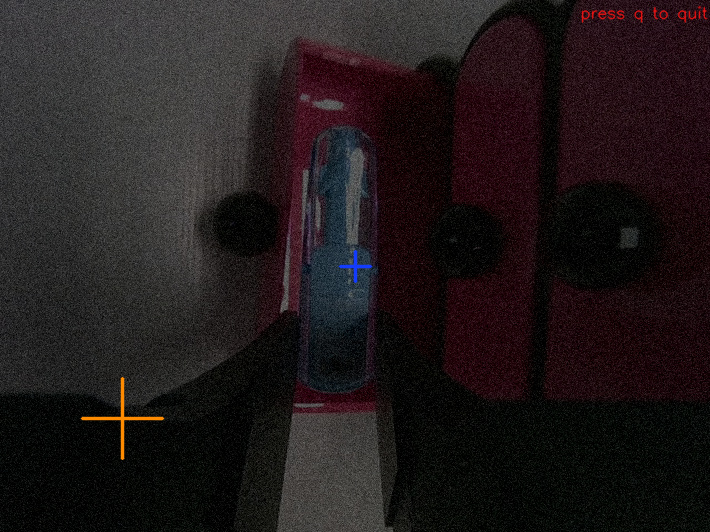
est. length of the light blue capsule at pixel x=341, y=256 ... 90 mm.
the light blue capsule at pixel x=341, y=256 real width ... 25 mm.
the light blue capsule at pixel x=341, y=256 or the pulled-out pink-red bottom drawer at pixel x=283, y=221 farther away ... The pulled-out pink-red bottom drawer.
